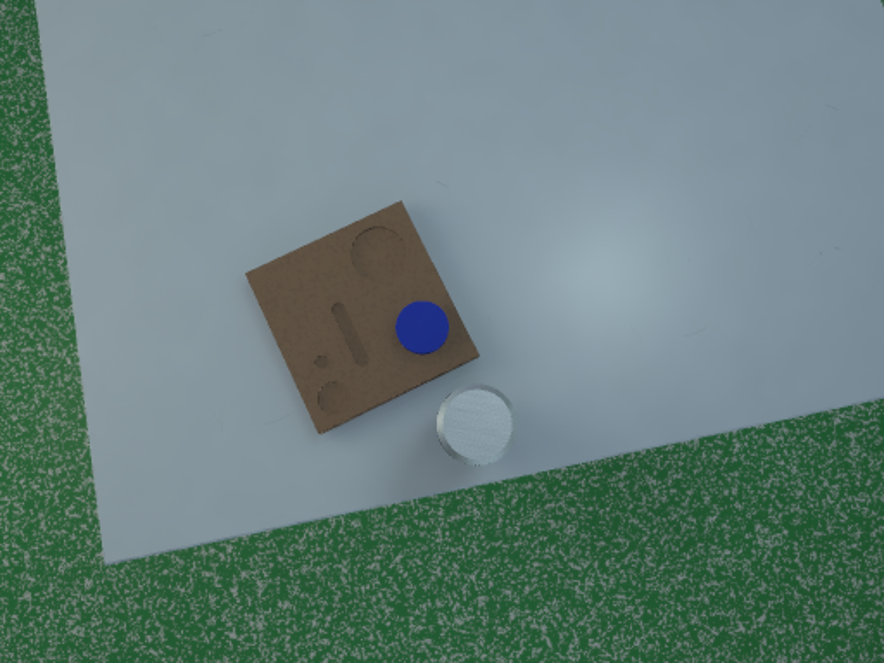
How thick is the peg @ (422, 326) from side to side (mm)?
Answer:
44 millimeters
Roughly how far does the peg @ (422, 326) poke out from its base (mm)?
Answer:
10 millimeters
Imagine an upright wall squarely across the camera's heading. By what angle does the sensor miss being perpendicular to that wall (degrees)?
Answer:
9°
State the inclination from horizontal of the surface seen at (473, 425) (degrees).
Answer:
0°
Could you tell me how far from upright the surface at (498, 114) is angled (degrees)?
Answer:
90°
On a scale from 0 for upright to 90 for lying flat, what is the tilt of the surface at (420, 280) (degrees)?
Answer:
90°
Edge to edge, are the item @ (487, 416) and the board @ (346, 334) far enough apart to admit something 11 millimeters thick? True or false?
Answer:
True
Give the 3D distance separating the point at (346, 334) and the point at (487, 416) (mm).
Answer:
180 millimeters
